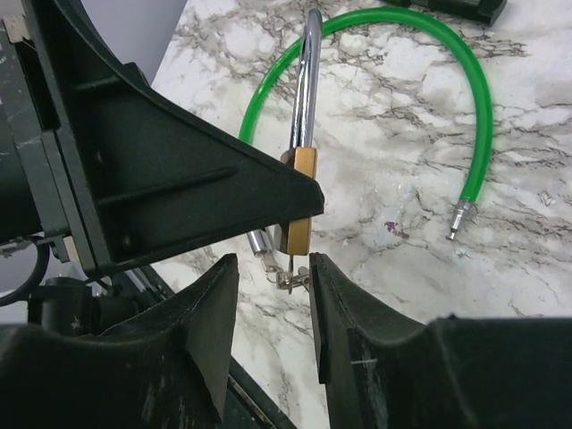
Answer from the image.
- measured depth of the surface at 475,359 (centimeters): 3.0
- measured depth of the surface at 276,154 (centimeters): 40.9
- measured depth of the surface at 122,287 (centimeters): 52.8
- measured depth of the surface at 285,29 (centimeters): 44.0
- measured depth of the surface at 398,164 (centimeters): 31.8
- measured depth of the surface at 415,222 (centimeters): 29.8
